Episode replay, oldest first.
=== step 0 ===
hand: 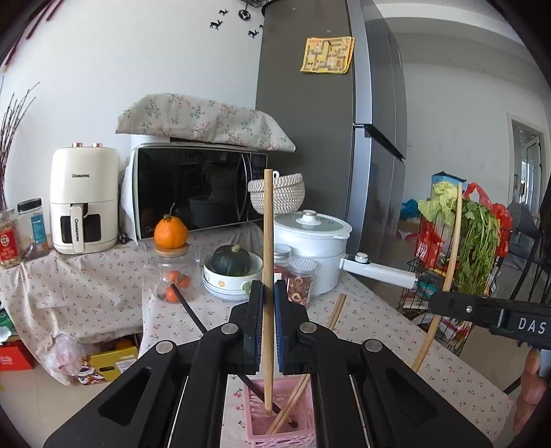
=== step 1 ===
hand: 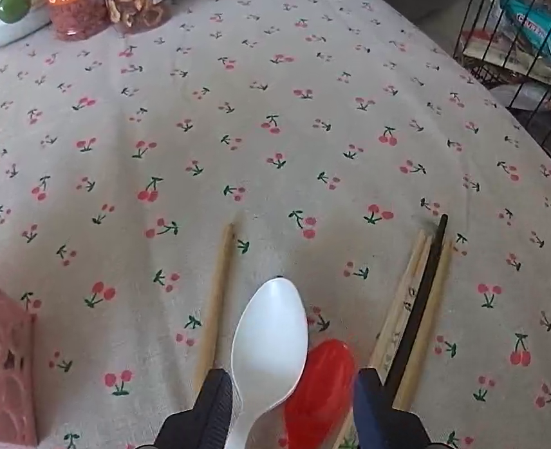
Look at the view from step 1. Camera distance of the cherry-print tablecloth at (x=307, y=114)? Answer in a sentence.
From the lens, the cherry-print tablecloth at (x=307, y=114) is about 10.1 in away.
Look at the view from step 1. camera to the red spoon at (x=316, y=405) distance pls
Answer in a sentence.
The z-distance from the camera to the red spoon at (x=316, y=405) is 5.8 in.
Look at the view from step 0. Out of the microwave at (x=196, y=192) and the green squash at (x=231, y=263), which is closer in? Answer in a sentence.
Of the green squash at (x=231, y=263) and the microwave at (x=196, y=192), the one nearer the lens is the green squash.
